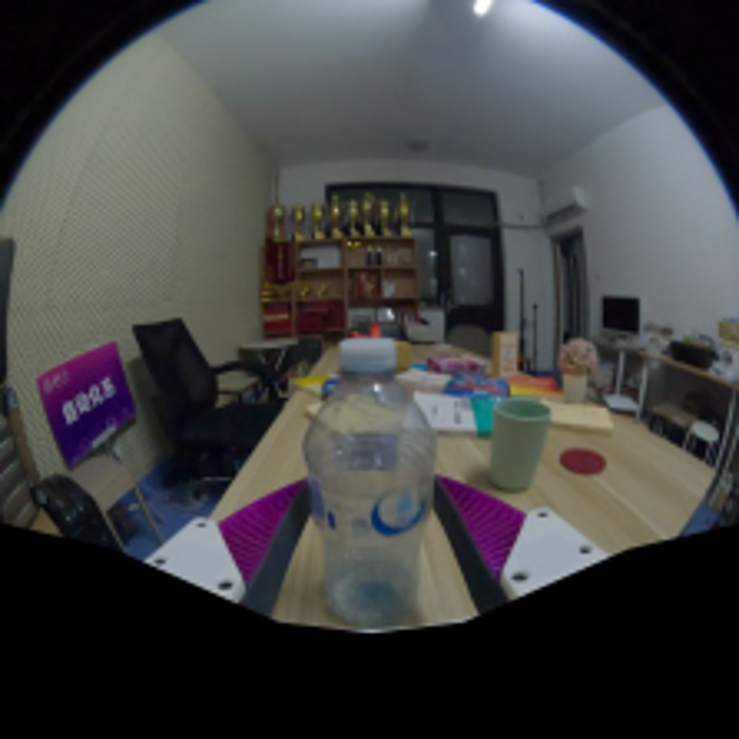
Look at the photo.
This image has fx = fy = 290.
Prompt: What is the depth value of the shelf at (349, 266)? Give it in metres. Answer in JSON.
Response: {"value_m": 3.30}

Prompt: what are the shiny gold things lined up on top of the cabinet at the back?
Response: trophies

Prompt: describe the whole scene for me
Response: it's an indoor room with a long wooden table in the middle, seen from between two purple gripper fingers with a clear plastic bottle right in front. further along the table there's clutter like papers and a vase of pink flowers. a black office chair and a purple sign are on the left, and a desk with a monitor is on the right.

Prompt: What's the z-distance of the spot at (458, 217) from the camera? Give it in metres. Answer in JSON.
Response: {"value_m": 3.44}

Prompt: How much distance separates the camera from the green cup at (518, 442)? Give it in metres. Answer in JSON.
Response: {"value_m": 0.31}

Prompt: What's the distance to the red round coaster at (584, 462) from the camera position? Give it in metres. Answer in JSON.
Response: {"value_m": 0.36}

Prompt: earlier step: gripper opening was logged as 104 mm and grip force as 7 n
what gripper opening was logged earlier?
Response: 104 mm

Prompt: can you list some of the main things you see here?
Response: bottle, cup, coaster, books, office chair, trophies, monitor

